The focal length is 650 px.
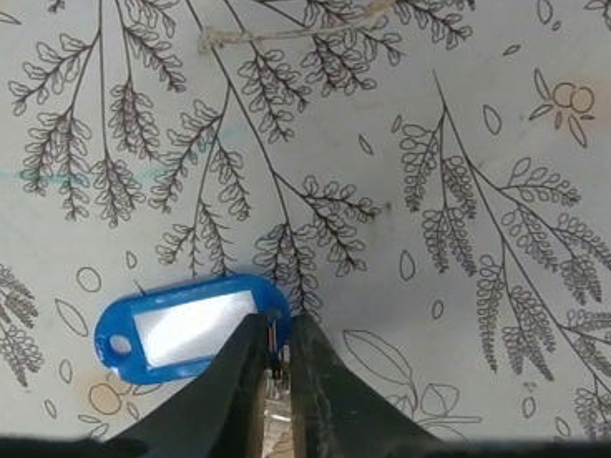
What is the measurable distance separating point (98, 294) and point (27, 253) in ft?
0.063

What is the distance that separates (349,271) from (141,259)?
48 mm

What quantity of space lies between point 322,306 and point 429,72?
0.057m

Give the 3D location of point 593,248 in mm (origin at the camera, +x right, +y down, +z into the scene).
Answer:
(64, 4, 147)

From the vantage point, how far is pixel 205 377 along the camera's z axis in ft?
0.333

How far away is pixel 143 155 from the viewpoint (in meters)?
0.144

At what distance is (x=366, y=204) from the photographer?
14.6 cm

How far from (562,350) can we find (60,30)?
134 millimetres

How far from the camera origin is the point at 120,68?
0.457 feet

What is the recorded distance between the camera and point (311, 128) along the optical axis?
0.464 ft

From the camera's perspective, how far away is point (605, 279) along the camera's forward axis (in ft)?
0.488

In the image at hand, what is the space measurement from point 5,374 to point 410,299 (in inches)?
4.04

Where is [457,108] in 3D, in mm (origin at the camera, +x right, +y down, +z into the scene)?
(32, -25, 139)

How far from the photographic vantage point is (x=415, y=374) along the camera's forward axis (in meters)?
0.157

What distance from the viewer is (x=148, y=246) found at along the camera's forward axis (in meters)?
0.150

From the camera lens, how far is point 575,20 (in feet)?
0.440

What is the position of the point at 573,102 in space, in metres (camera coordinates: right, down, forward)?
(0.056, -0.027, 0.138)

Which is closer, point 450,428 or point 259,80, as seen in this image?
point 259,80

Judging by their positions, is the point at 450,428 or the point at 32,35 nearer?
the point at 32,35
